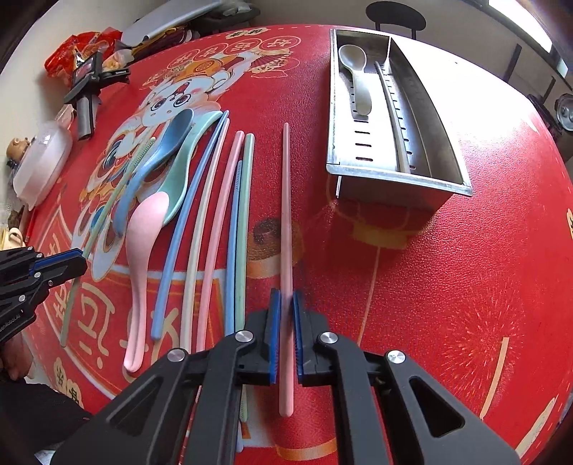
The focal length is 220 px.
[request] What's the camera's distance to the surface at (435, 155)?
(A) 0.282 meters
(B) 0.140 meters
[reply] (B)
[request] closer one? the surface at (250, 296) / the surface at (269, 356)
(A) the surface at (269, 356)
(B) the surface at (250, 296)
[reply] (A)
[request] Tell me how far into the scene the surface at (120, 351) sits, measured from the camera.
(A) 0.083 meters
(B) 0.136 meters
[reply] (B)
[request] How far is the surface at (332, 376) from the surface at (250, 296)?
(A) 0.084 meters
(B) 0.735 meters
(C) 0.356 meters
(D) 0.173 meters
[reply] (A)
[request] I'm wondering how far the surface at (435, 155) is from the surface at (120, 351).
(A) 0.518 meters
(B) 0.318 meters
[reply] (B)
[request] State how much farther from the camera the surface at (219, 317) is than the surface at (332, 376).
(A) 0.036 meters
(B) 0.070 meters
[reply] (B)
